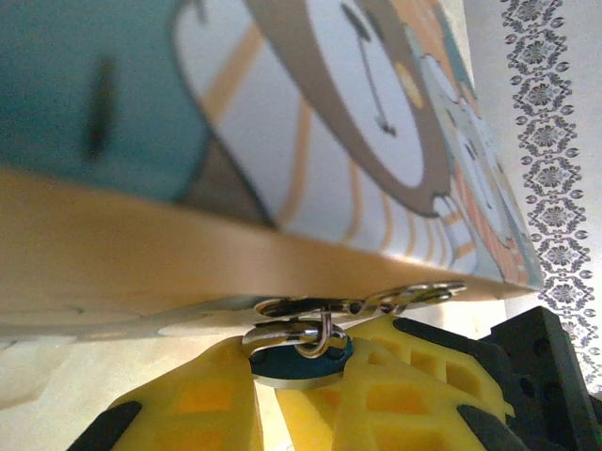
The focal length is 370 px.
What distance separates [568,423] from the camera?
0.11 m

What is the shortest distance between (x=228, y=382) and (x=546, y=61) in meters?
0.63

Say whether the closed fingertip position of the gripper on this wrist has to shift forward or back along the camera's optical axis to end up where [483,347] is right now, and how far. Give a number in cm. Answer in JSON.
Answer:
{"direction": "forward", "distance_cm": 2.3}

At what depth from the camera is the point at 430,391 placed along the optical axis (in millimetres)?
68

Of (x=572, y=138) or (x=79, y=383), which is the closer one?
(x=79, y=383)

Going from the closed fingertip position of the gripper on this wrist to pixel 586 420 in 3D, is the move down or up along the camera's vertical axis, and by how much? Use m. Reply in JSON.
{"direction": "down", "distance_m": 0.024}

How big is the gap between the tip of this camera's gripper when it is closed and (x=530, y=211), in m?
0.59

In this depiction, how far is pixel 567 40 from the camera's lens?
498mm

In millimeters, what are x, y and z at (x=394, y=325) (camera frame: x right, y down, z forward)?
(32, 31, 120)

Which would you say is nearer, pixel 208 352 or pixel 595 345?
pixel 208 352

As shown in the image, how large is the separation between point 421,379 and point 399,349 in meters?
0.04

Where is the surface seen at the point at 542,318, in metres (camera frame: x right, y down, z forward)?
(0.090, 0.033, 0.133)

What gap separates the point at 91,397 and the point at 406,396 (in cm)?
8.6

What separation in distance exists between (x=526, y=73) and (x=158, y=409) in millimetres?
643

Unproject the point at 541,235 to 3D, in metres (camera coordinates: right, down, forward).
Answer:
(0.374, 0.010, 0.556)

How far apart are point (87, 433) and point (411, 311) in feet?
0.84

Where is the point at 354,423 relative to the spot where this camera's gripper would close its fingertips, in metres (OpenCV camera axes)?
(0.009, -0.003, -0.035)

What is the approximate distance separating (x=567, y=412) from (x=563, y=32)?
580 millimetres

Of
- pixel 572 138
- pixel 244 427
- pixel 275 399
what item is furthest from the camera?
pixel 572 138

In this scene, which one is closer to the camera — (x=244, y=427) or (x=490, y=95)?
(x=244, y=427)

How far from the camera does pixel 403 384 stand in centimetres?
7.1

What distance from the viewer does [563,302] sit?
55.5 cm

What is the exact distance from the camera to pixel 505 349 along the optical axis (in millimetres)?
139

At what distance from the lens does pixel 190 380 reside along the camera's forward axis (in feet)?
0.24

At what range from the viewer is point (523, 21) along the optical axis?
20.55 inches

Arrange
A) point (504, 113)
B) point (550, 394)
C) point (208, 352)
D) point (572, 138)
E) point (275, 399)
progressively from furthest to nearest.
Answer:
1. point (504, 113)
2. point (572, 138)
3. point (275, 399)
4. point (550, 394)
5. point (208, 352)

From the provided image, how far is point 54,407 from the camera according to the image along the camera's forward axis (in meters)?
0.10
